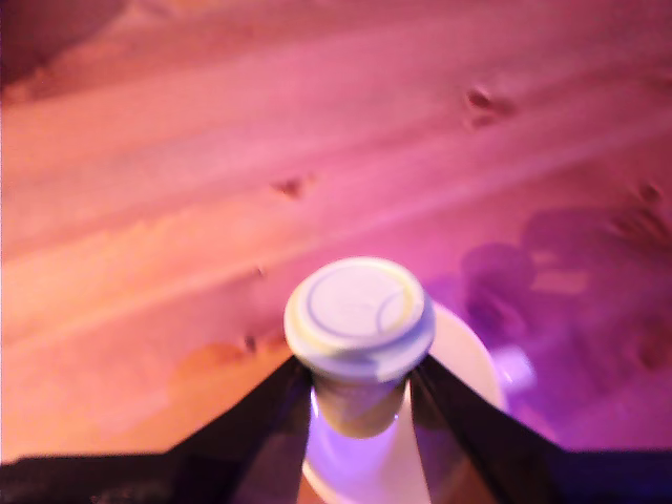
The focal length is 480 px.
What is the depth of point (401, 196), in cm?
29.0
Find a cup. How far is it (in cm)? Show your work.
Location: (360, 315)
Opposite edges: (310, 369), (433, 312)
Size in the image = sqrt((433 - 310)**2 + (369 - 312)**2) = 136 px
Actual size ~ 2.9 cm
Distance from the camera = focal length * actual size / size in the image = 480 * 2.9 / 136 = 10.2 cm
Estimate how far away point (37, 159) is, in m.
0.269
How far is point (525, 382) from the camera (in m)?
0.260
